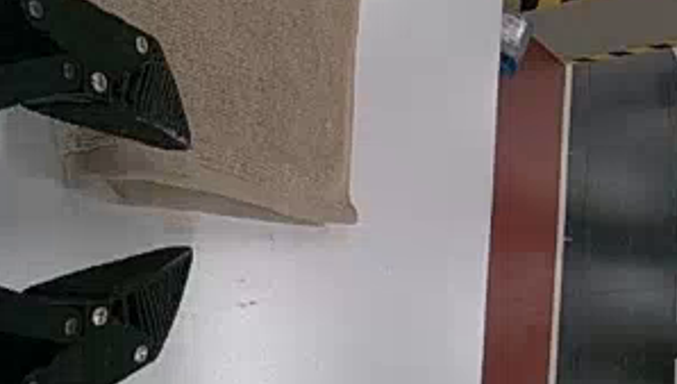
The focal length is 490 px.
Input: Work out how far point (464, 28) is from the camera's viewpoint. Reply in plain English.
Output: Seen from the camera, point (464, 28) lies at a depth of 43.3 centimetres.
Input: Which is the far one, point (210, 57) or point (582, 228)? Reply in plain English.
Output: Between point (582, 228) and point (210, 57), the one that lies farther from the camera is point (582, 228).
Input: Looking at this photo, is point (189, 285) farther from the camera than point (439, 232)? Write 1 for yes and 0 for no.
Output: 0
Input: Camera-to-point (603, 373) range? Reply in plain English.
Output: The range from the camera to point (603, 373) is 347.5 centimetres.
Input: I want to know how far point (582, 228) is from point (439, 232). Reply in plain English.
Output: A straight line from point (582, 228) to point (439, 232) would be 313.6 centimetres long.
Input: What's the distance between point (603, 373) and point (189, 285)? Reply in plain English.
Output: distance from point (603, 373) to point (189, 285) is roughly 400.8 centimetres
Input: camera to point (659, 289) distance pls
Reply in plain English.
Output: Judging by eye, point (659, 289) is 476.6 centimetres from the camera.
